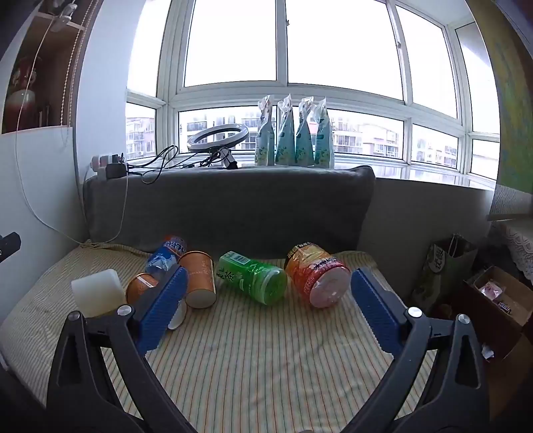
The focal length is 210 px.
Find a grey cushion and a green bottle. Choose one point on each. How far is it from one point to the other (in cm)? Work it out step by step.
Grey cushion: pixel (250, 211), depth ≈ 47.8 cm
Green bottle: pixel (263, 281), depth ≈ 29.8 cm
Difference in the image plane ≈ 11.2 cm
Depth difference = 47.8 - 29.8 = 18.0 cm
Straight-line distance = √(difference in the image plane² + depth difference²) = √(11.2² + 18.0²) = 21.2 cm
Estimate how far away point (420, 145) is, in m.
1.147
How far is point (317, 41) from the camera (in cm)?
97.8
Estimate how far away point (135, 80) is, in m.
0.760
